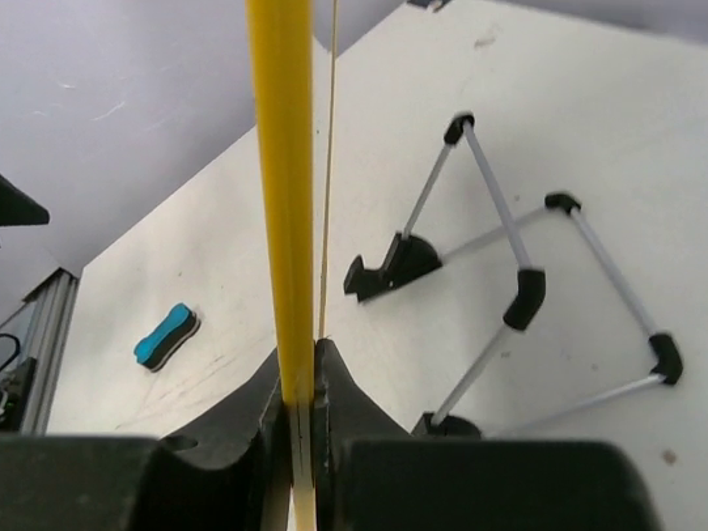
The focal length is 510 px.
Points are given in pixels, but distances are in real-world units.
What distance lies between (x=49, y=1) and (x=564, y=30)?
2.162 feet

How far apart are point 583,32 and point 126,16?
0.604 metres

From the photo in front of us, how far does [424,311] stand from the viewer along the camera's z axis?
0.366 metres

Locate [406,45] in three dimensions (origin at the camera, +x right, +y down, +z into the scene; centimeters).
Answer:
(6.7, -28.6, 68.4)

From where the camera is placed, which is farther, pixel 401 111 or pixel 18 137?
pixel 18 137

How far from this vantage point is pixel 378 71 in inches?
26.78

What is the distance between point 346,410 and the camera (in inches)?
3.60

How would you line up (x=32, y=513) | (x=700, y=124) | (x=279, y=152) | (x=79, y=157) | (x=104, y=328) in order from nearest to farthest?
1. (x=32, y=513)
2. (x=279, y=152)
3. (x=700, y=124)
4. (x=104, y=328)
5. (x=79, y=157)

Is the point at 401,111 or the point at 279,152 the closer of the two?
the point at 279,152

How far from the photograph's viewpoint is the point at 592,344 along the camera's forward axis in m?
0.284

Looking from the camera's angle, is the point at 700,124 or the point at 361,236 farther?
the point at 361,236

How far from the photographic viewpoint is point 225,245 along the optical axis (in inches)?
23.74

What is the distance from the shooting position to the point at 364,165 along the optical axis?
54.6 centimetres

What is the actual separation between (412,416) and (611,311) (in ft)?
0.424

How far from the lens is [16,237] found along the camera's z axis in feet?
2.746

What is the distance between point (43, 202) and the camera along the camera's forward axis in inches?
32.38

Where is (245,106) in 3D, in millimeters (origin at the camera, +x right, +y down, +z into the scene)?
(-179, -260, 845)

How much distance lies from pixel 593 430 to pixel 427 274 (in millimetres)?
166

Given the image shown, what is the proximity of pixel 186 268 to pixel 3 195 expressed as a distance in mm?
208

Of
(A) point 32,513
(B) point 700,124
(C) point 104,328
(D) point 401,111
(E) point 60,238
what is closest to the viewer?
(A) point 32,513

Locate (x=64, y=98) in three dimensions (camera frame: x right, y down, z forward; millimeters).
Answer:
(-435, -251, 757)

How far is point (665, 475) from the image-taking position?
226 millimetres

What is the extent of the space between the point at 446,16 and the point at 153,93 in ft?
1.470
